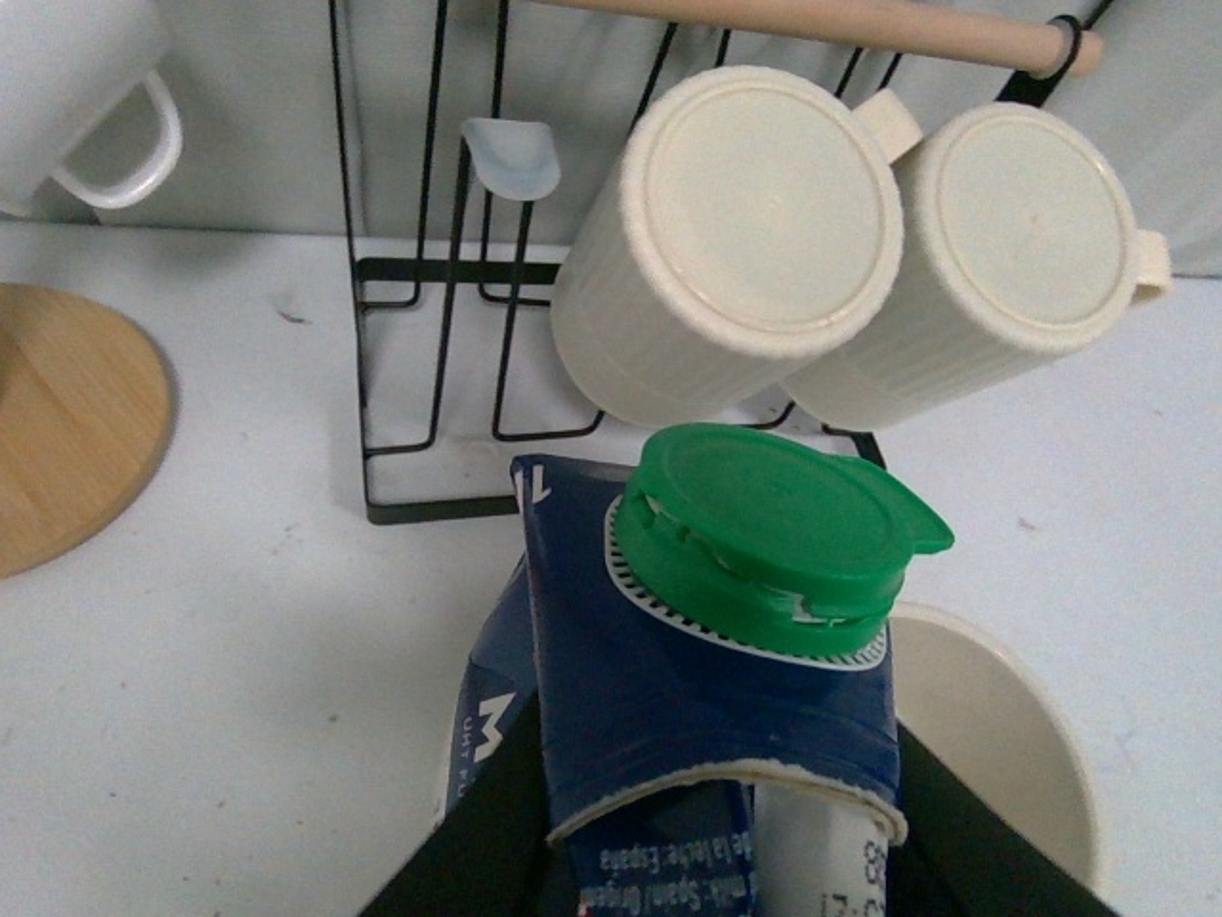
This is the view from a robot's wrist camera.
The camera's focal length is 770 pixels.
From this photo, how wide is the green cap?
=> roughly 2.8 centimeters
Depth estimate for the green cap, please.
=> roughly 7.3 centimeters
